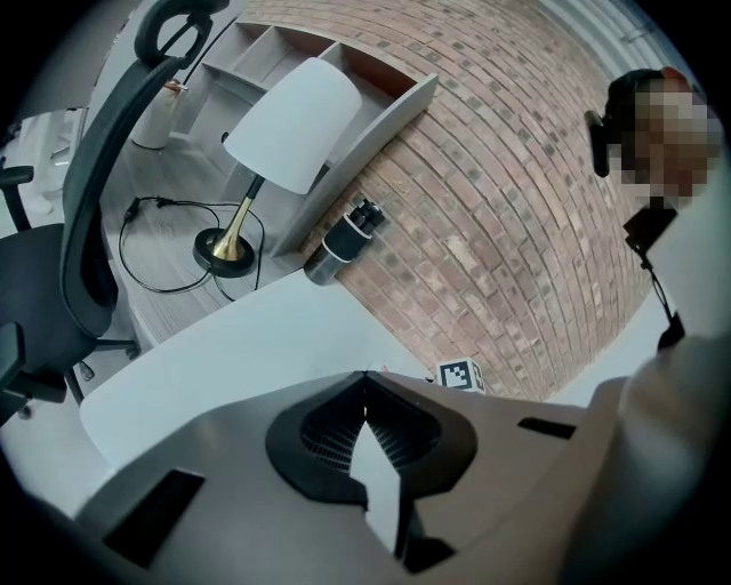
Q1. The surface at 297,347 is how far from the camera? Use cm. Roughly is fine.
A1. 30 cm

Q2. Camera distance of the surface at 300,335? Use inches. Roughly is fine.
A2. 13 in

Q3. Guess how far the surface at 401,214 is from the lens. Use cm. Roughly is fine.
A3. 46 cm

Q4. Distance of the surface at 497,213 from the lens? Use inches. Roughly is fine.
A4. 16 in

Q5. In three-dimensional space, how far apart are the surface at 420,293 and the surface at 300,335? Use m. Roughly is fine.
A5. 0.38 m

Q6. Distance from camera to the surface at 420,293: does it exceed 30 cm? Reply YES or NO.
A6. YES

